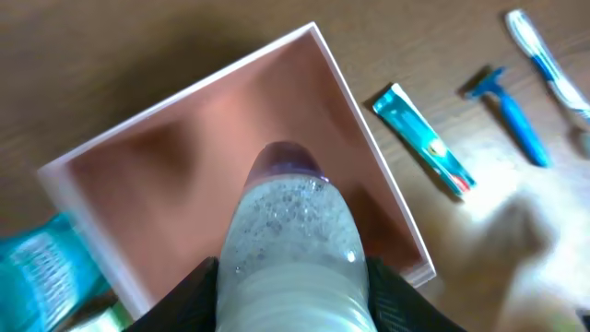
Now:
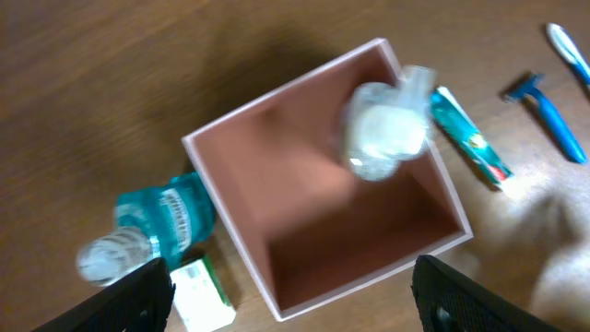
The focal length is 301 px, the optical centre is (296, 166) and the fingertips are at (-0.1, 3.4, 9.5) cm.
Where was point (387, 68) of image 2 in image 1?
[325, 62]
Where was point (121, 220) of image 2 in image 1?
out of view
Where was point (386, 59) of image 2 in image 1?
[323, 49]
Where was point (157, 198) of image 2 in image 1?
[7, 259]
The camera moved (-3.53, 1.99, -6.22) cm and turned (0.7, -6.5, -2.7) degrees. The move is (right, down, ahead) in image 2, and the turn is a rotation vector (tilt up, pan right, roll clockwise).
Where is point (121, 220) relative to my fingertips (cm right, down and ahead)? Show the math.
In image 1: out of view, so can't triangulate
Estimated depth ≈ 23.0 cm
Right of the camera ≈ -13.6 cm
Down from the camera ≈ 4.2 cm
From the fingertips = (right, down, depth) - fingertips = (-13.6, 4.2, 23.0) - (-0.1, 3.4, 9.5) = (-13.5, 0.8, 13.5) cm
Between the fingers? no
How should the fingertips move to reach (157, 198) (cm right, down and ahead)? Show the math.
In image 1: (7, 259)
Lens distortion: small
Corrected for the turn = (7, 259) rotated by (-0.7, 6.5, 2.7) degrees = (62, 242)
Shift in x = 62 - 157 = -95 px
Pixels from centre = 62 - 296 = -234 px
Depth = (focal length · move right - pixels from centre · move ahead) / shift = (301 · (-3.53) - (-234) · (-6.22)) / (-95) = (-1062.53 - 1455.48) / (-95) = -2518.01 / (-95) = 26.5 cm
Right of the camera ≈ -12.4 cm
Down from the camera ≈ 2.8 cm
From the fingertips = (right, down, depth) - fingertips = (-12.4, 2.8, 26.5) - (-0.1, 3.4, 9.5) = (-12.3, -0.6, 17.0) cm
Between the fingers? no
